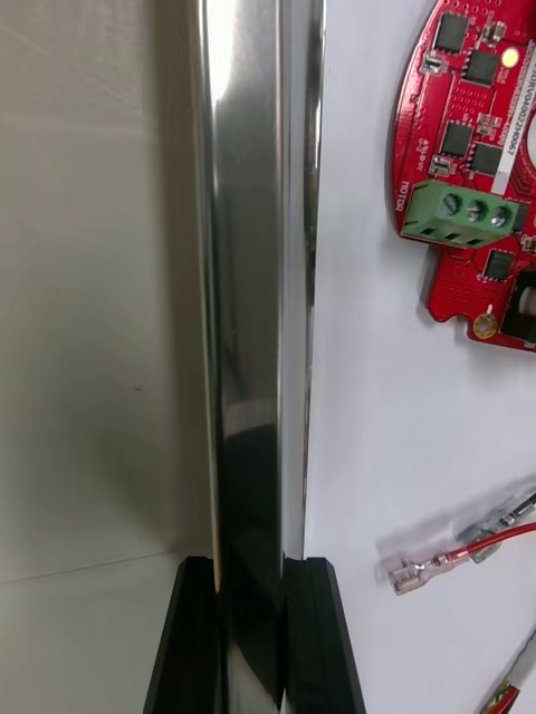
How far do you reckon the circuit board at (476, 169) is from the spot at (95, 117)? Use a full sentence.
The actual distance between the circuit board at (476, 169) and the spot at (95, 117) is close to 86 mm.
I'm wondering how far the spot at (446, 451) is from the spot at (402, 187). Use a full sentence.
Measured point to point, the spot at (402, 187) and the spot at (446, 451) are 73 mm apart.
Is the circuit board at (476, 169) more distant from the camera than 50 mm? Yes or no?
yes
